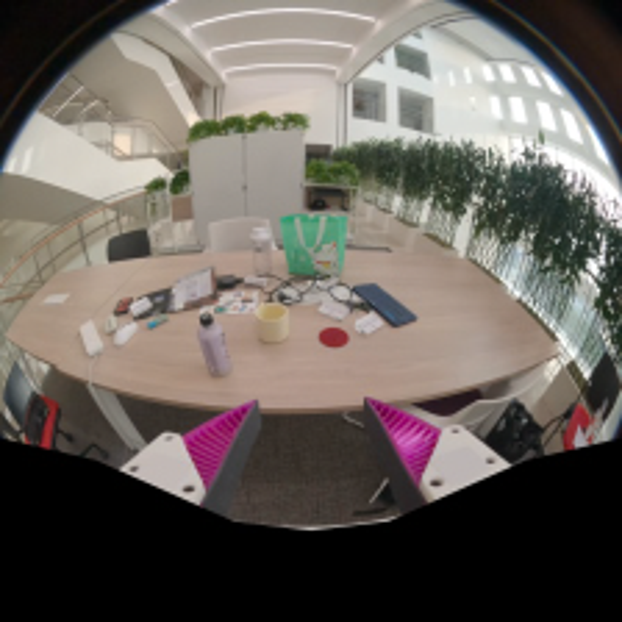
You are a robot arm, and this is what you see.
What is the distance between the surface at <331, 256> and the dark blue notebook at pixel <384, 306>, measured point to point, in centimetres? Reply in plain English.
A straight line from the surface at <331, 256> to the dark blue notebook at pixel <384, 306> would be 31.8 centimetres long.
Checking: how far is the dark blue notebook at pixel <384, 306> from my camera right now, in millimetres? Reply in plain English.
Seen from the camera, the dark blue notebook at pixel <384, 306> lies at a depth of 865 millimetres.
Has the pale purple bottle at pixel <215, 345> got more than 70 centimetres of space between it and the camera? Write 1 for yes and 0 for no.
0
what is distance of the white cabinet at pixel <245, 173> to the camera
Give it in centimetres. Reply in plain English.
Measured from the camera, the white cabinet at pixel <245, 173> is 277.4 centimetres away.
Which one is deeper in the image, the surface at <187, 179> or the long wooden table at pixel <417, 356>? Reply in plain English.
Between the long wooden table at pixel <417, 356> and the surface at <187, 179>, the one lying at greater depth is the surface at <187, 179>.
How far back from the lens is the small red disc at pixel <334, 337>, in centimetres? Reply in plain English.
In this image, the depth of the small red disc at pixel <334, 337> is roughly 73.6 centimetres.
